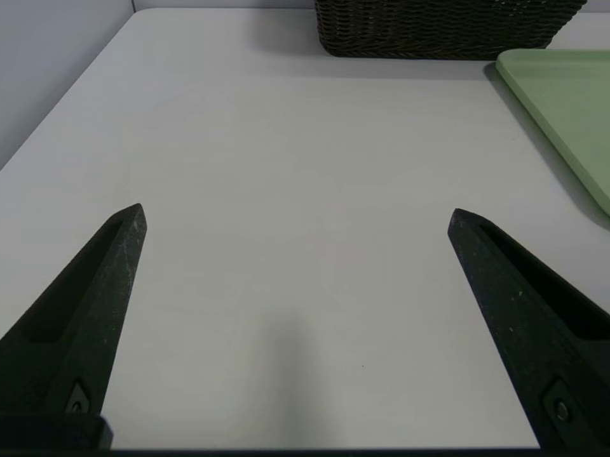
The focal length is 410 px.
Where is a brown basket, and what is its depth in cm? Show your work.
Location: (401, 29)
Endpoints: (318, 29), (559, 29)
Size in pixels = 559 − 318 = 241 px
Real size ≈ 23.8 cm
Distance = focal length × real size / size in pixels = 410 × 23.8 / 241 = 40.5 cm
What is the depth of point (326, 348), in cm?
20.3
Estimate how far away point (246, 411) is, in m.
0.182
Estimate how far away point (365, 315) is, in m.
0.216
